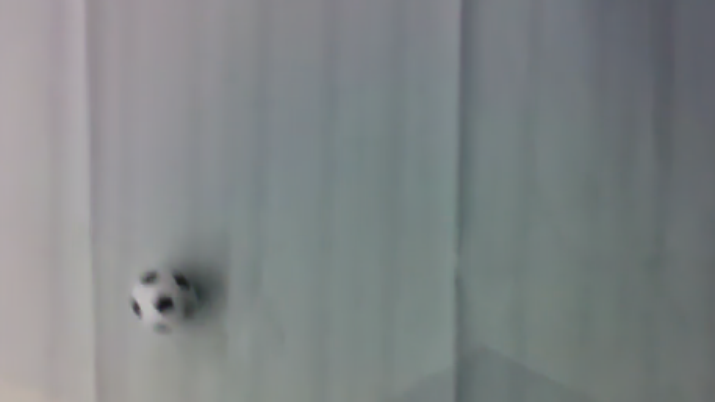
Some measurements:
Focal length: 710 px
| object width the ball | 0.034 m. |
| depth of the ball | 0.391 m. |
